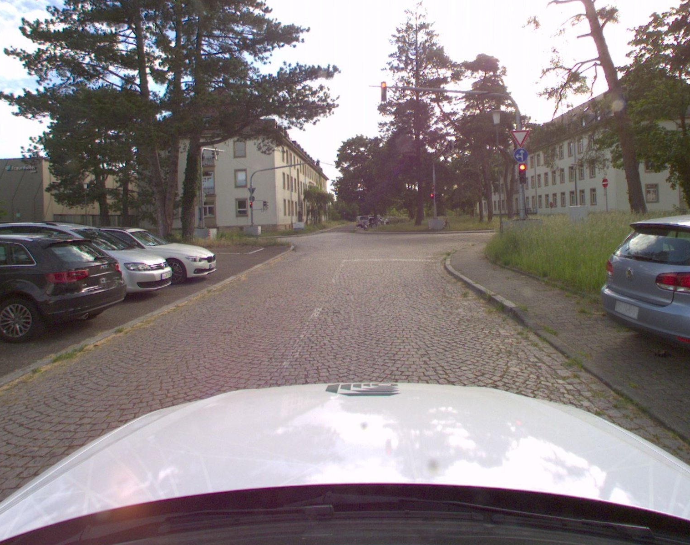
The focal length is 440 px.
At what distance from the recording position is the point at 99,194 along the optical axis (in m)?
43.0

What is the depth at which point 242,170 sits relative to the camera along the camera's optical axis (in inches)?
2039

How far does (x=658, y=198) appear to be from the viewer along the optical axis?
4977 centimetres

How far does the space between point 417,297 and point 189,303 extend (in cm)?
476

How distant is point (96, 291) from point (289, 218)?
177 ft

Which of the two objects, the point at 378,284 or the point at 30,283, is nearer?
the point at 30,283

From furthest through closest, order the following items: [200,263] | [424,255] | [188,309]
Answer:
[424,255] > [200,263] > [188,309]

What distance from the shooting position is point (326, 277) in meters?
11.6

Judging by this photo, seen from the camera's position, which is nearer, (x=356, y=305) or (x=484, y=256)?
(x=356, y=305)

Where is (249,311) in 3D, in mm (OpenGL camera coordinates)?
(-1628, -639, -7733)

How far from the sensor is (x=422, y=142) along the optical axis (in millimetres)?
43523

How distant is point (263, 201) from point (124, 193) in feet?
50.3

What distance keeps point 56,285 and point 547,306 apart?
710 cm

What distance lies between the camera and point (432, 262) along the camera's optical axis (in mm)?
15023

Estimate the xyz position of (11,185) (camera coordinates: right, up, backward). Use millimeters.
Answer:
(-40484, 10497, -53723)

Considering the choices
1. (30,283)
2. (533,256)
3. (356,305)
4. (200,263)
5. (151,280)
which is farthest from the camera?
(200,263)

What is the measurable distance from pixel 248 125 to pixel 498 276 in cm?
1771

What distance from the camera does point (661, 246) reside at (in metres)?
5.16

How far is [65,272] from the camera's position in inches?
248

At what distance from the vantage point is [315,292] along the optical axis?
9363 millimetres

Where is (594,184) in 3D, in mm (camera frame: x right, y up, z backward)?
(32072, 11064, -54921)

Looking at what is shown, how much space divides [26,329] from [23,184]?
59.6 meters

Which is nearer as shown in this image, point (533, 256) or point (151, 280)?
point (151, 280)
